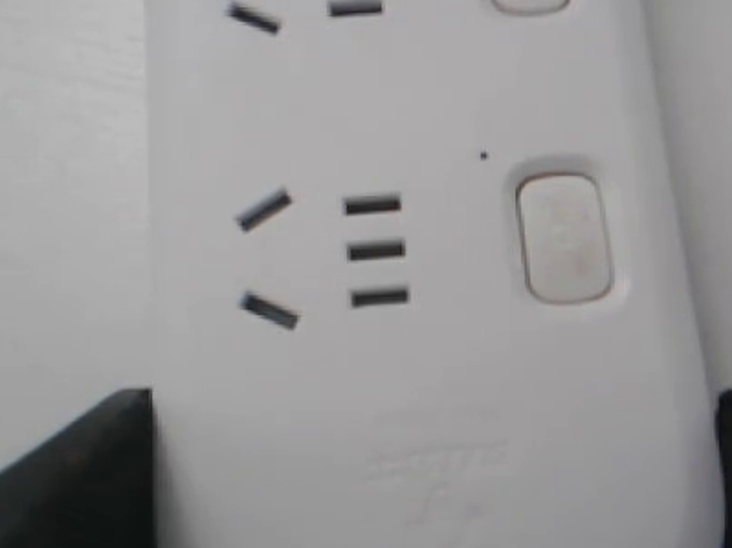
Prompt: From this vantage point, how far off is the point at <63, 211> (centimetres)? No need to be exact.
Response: 15cm.

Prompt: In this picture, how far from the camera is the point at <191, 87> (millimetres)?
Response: 117mm.

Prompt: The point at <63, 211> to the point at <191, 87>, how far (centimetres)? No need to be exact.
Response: 5cm.

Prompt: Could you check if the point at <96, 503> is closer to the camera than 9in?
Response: Yes.

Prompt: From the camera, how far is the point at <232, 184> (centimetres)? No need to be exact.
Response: 11cm.

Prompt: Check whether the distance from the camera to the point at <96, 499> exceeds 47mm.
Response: Yes.

